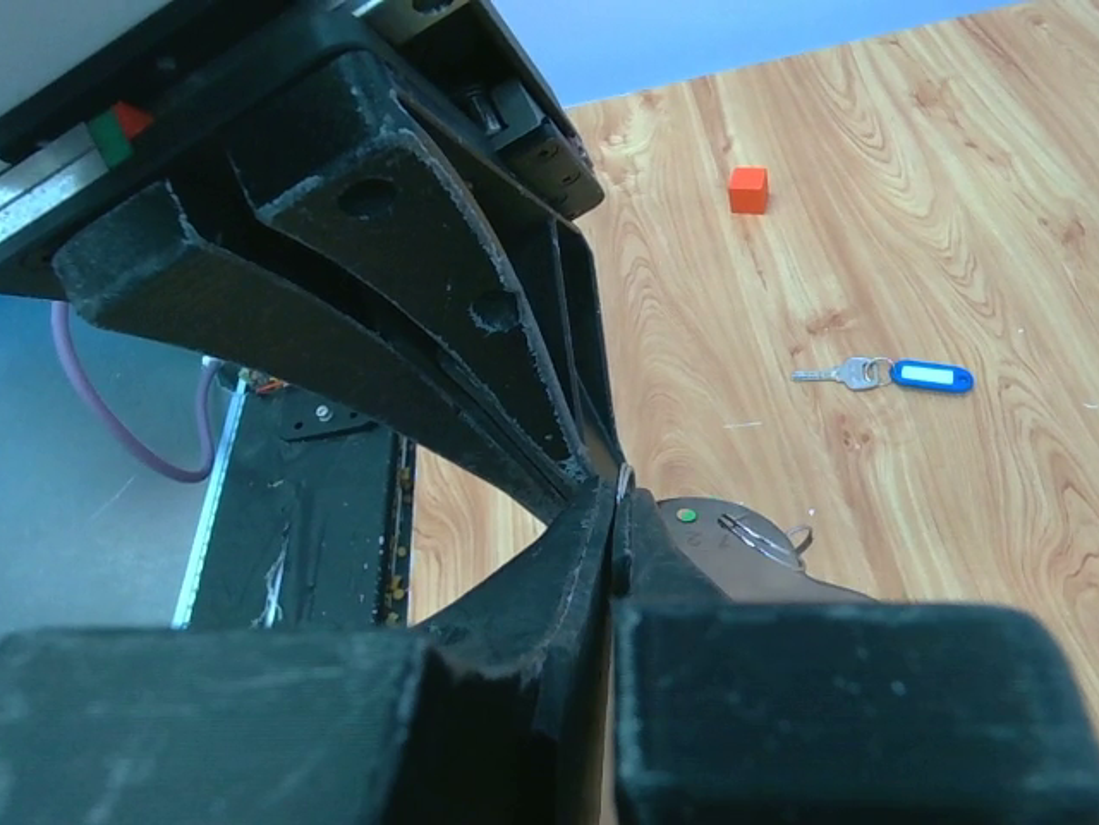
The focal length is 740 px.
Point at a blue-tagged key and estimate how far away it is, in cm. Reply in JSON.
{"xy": [914, 373], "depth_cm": 45.0}
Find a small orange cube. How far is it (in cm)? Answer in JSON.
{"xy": [747, 179], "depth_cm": 55.4}
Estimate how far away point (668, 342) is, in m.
0.505
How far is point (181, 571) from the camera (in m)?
0.459
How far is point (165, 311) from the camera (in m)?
0.097
